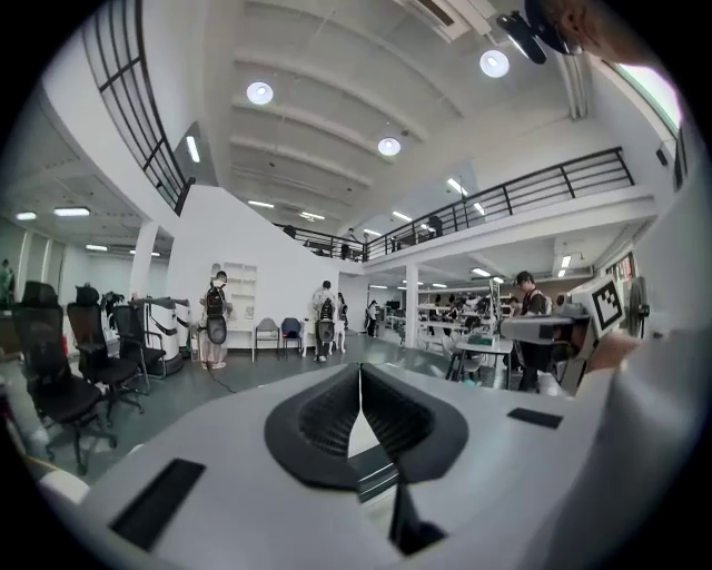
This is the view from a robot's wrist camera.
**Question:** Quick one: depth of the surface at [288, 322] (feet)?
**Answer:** 11.2 feet

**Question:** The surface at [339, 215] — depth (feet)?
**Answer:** 27.4 feet

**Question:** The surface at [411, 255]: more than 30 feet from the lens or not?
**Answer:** no

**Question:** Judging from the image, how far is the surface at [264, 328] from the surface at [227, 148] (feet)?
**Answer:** 19.0 feet

